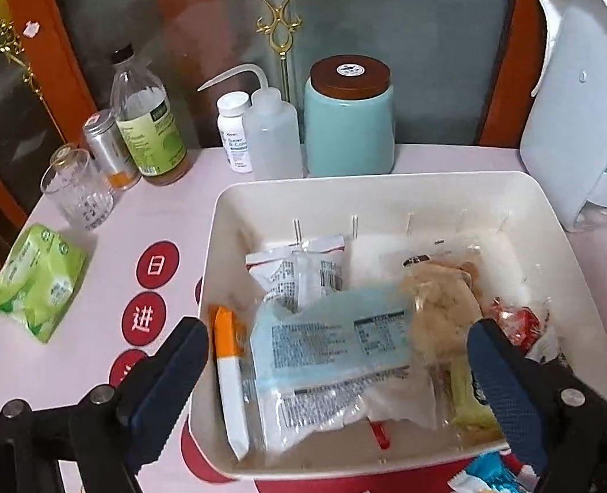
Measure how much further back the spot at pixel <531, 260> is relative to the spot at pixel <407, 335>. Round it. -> around 2 inches
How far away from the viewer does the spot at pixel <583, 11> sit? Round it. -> around 8 inches
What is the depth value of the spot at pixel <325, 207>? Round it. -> around 13 inches
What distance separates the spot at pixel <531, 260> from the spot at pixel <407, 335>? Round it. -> around 7 inches
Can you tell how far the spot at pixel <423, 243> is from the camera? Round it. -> around 14 inches
